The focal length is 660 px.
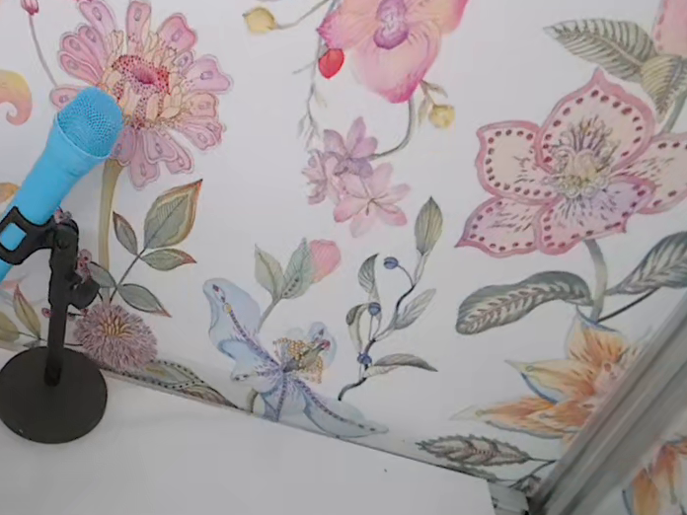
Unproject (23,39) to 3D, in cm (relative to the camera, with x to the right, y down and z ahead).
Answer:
(-26.2, -17.1, 50.4)

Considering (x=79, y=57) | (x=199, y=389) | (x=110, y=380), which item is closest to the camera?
(x=79, y=57)

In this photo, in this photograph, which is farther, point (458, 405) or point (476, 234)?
point (458, 405)

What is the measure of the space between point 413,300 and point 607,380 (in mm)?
190

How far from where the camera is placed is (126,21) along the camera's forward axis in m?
0.51

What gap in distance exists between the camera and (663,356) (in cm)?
66.6

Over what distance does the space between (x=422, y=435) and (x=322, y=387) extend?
4.52 inches

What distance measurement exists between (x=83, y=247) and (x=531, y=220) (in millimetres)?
389

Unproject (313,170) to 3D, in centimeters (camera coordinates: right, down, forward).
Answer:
(-3.1, -6.8, 57.8)

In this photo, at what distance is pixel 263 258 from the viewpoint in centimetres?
61.6

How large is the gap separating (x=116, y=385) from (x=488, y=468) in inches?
15.41

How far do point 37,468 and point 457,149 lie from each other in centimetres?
43.3

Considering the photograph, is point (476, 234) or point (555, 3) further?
point (476, 234)

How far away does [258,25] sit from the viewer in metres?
0.52

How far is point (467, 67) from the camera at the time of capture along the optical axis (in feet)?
1.79

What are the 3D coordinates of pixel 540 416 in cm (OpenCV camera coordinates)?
(17.4, 14.4, 71.8)

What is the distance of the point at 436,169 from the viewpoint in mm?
585

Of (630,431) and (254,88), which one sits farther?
(630,431)

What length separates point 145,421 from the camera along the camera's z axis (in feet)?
2.04

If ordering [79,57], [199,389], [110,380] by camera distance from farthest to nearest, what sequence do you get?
[199,389]
[110,380]
[79,57]

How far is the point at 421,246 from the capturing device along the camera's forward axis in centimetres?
61.8

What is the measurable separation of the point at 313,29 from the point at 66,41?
196 mm

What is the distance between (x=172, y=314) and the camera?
0.64m
